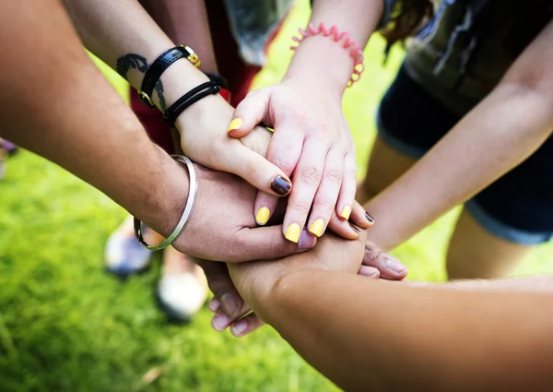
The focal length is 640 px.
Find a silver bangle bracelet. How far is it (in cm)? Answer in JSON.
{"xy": [184, 214], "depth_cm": 48.5}
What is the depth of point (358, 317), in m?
0.375
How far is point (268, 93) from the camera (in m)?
0.542
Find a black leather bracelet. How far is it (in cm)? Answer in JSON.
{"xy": [161, 68], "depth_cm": 53.0}
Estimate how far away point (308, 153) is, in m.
0.523
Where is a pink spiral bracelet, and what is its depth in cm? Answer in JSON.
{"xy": [337, 39], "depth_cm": 56.5}
